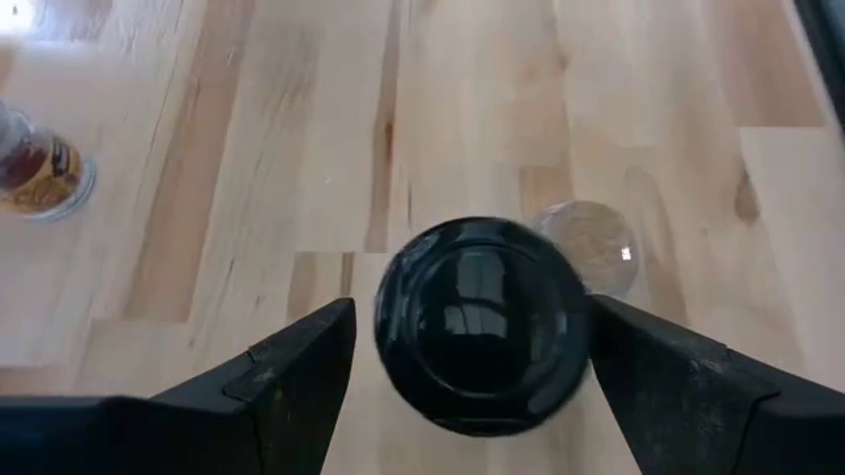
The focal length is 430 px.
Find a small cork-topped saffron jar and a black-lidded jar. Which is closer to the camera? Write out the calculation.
Small cork-topped saffron jar: pixel (42, 174), depth ≈ 18.9 cm
Black-lidded jar: pixel (482, 323), depth ≈ 8.8 cm
Depths: 8.8 < 18.9
Closer to the camera: black-lidded jar
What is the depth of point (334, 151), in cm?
22.0
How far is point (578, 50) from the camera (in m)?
0.24
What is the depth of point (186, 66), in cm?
24.0
